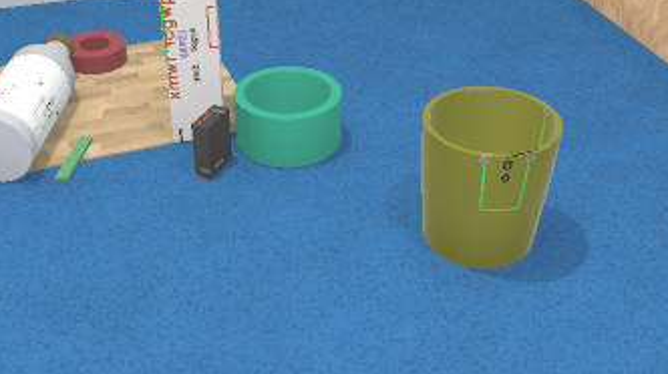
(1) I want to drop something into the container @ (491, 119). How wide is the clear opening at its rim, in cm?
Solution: About 9 cm.
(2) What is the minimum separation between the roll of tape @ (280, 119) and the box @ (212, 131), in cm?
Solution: About 1 cm.
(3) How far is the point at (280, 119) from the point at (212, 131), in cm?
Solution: About 6 cm.
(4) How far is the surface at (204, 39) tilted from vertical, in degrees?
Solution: About 0 deg.
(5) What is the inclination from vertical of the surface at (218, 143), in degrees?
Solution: About 1 deg.
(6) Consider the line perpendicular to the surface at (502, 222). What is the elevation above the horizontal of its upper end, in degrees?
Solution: About 5 deg.
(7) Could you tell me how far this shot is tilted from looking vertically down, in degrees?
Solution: About 55 deg.
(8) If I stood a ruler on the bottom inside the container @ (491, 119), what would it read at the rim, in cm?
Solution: About 10 cm.
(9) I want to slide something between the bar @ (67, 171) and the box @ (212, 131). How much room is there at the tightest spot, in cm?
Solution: About 10 cm.
